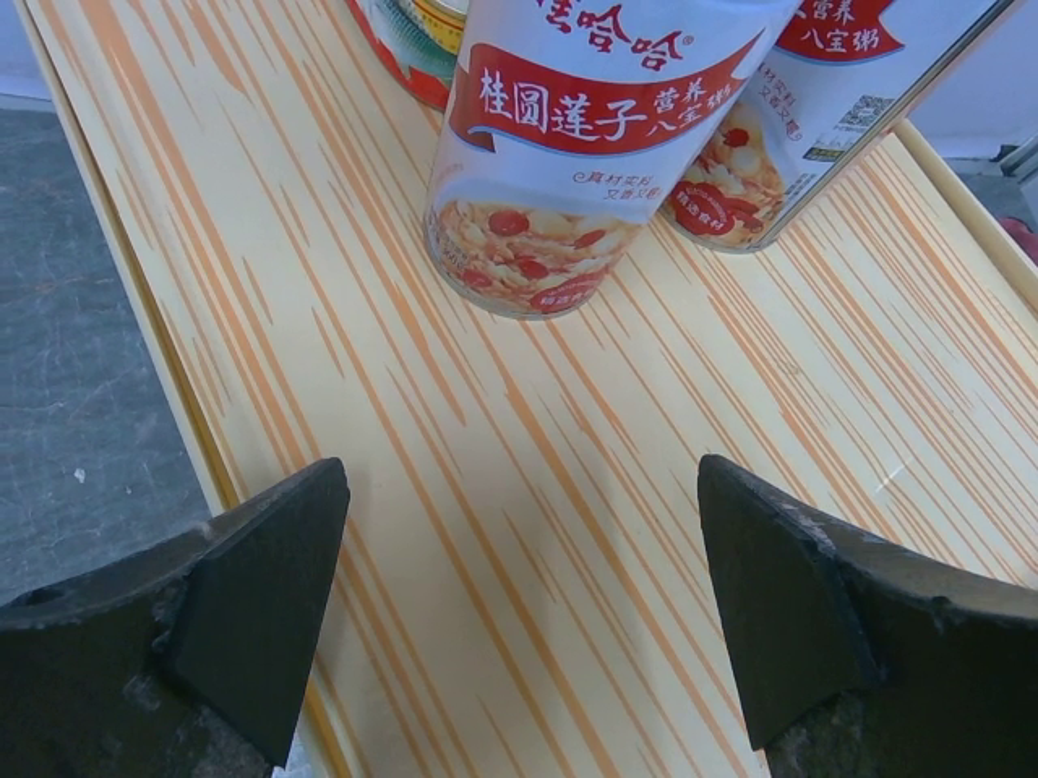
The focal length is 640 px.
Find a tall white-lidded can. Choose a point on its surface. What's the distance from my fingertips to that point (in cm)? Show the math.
Where the fingertips would meet: at (518, 470), depth: about 14.9 cm
Tall white-lidded can: at (586, 101), depth: about 12.6 cm
Ahead = object depth - fingertip depth = 12.6 - 14.9 = -2.3 cm
Right of the fingertips: about 1.4 cm
Down from the fingertips: about -7.6 cm
Distance = sqrt(ahead^2 + right^2 + down^2) = sqrt((-2.3)^2 + 1.4^2 + (-7.6)^2) = 8.1 cm
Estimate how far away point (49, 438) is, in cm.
44.1
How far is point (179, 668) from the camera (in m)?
0.077
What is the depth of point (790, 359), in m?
0.221
